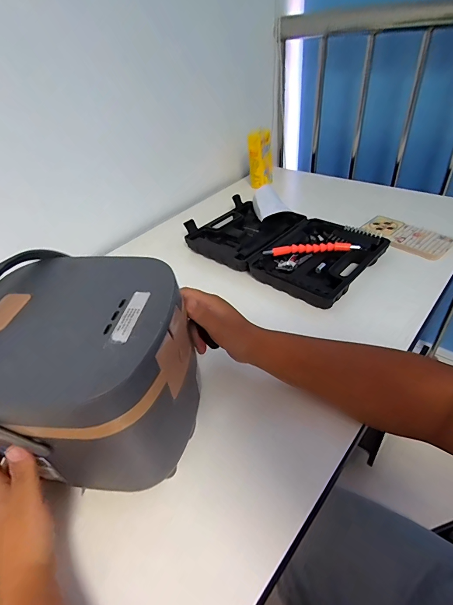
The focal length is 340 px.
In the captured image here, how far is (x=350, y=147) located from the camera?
1.073m

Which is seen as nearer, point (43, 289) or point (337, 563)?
point (43, 289)

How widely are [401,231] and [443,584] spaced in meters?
0.561

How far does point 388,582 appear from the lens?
0.421 meters

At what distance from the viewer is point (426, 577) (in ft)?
1.326

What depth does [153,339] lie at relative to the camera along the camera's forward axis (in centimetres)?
26.7

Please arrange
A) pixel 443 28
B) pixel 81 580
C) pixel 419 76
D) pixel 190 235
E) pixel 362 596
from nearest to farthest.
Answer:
pixel 81 580
pixel 362 596
pixel 190 235
pixel 443 28
pixel 419 76

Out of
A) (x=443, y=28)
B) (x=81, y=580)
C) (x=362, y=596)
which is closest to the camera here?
(x=81, y=580)

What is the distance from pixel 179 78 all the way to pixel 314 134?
0.446 m

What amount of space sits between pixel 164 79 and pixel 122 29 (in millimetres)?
187

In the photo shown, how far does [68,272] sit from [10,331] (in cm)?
8.6

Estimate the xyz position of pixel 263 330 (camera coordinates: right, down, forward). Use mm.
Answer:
(44, 34, 405)

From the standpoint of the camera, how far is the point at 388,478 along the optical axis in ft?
3.280

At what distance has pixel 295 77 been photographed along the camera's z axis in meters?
1.102

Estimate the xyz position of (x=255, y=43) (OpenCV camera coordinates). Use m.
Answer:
(0.080, -0.723, 0.948)

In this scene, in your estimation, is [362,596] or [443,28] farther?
[443,28]

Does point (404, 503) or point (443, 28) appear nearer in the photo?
point (443, 28)

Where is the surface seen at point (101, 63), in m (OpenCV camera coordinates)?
(-0.389, -0.744, 1.056)

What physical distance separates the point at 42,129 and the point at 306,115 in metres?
0.783

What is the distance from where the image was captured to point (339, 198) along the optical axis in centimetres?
103.8

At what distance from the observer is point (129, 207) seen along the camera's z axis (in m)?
1.152

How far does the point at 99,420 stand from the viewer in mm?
243

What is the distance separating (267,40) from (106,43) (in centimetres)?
48.5
